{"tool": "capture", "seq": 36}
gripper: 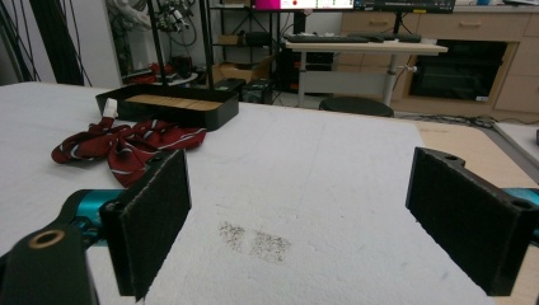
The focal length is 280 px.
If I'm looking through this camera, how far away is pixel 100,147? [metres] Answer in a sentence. The distance between the lens and pixel 100,147 is 0.29 m.
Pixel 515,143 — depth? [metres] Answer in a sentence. Measured from the camera, pixel 515,143 is 1.81 m away.
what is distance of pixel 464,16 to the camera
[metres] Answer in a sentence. Pixel 464,16 lies at roughly 2.11 m from the camera.
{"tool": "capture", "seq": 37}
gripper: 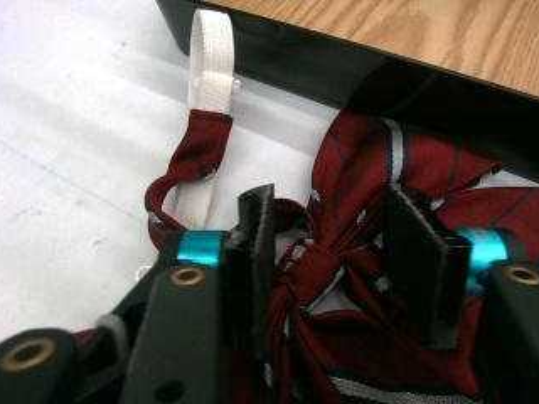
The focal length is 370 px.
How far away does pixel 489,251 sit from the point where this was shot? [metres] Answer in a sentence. Along the camera's viewing axis, pixel 489,251 is 0.07 m out.
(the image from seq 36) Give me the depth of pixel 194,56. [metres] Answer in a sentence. Along the camera's viewing axis, pixel 194,56 is 3.33 m out.
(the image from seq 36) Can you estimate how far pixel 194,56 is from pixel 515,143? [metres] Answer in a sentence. The real-world distance between pixel 515,143 and pixel 194,56 is approximately 3.15 m.
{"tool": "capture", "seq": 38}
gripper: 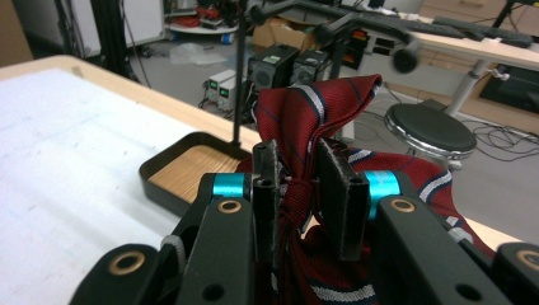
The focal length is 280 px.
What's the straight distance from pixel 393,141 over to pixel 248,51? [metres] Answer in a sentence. The distance of pixel 393,141 from pixel 248,51 is about 1.56 m.
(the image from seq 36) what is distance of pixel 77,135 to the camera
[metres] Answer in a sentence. Pixel 77,135 sits 0.29 m from the camera.
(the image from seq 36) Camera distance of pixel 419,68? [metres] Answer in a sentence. The depth of pixel 419,68 is 2.35 m.
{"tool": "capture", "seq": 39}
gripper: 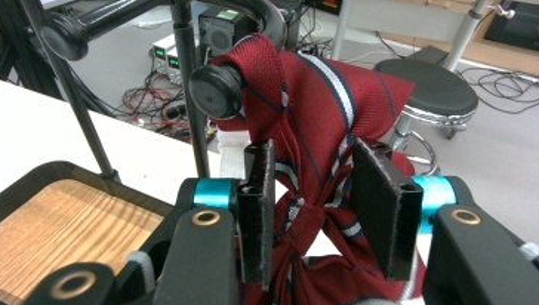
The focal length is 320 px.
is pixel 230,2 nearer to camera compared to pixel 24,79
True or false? true
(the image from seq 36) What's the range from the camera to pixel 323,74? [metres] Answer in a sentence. From where the picture was taken, pixel 323,74 is about 1.85 m away.
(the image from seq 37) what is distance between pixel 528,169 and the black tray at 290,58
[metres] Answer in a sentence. Taking depth into account, pixel 528,169 and the black tray at 290,58 are 0.09 m apart.
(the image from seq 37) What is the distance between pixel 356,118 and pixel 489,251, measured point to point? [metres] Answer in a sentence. Pixel 489,251 lies at a distance from pixel 356,118 of about 0.07 m.
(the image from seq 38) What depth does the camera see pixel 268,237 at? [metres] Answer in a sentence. The range from the camera to pixel 268,237 is 0.08 m.
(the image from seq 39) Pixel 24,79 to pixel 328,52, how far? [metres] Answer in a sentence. Between pixel 24,79 and pixel 328,52, the distance is 1.47 m.
